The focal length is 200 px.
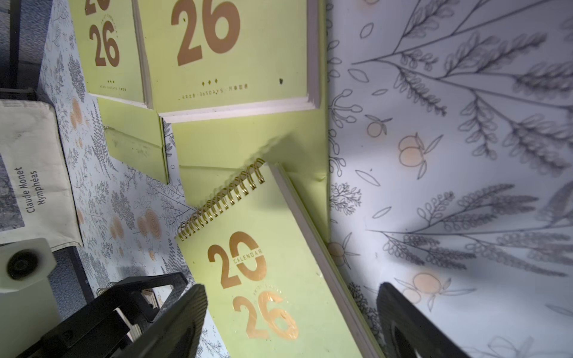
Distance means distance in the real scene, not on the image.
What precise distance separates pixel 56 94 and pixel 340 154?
563 mm

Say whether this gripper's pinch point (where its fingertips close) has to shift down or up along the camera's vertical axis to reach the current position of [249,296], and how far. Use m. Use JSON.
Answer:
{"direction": "down", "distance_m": 0.032}

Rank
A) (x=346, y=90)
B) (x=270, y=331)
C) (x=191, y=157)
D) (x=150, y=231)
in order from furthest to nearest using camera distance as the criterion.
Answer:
(x=150, y=231) → (x=191, y=157) → (x=270, y=331) → (x=346, y=90)

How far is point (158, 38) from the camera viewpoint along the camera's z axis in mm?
153

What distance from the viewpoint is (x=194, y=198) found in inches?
7.60

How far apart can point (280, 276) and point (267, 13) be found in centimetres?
13.8

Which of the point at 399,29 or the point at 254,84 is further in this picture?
the point at 254,84

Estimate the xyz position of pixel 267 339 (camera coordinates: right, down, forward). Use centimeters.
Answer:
(-1.6, 11.2, 15.2)

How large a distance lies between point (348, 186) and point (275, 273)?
0.070 m

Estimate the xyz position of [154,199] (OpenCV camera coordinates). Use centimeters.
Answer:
(-16.6, 2.2, 24.8)

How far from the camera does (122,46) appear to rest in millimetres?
186

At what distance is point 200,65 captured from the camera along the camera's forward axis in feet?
0.443

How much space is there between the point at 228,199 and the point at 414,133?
114 millimetres

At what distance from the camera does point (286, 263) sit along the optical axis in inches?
4.81

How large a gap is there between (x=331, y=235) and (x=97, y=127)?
1.239 ft

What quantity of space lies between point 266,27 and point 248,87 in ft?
0.096

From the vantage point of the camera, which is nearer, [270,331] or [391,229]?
[391,229]

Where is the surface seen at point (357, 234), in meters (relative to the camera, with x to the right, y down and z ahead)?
(0.039, 0.029, 0.114)

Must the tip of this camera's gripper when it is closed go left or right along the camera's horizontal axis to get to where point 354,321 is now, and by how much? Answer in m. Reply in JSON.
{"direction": "right", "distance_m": 0.035}

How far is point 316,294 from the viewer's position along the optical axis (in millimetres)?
114

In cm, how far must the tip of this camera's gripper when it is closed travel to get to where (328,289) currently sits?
2.5

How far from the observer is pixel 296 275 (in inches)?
4.72

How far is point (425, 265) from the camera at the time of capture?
0.098 meters

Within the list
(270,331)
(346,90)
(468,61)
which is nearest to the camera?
(468,61)

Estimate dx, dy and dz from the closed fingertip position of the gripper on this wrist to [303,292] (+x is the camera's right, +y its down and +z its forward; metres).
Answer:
(0.008, 0.012, 0.025)

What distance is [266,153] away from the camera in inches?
5.20
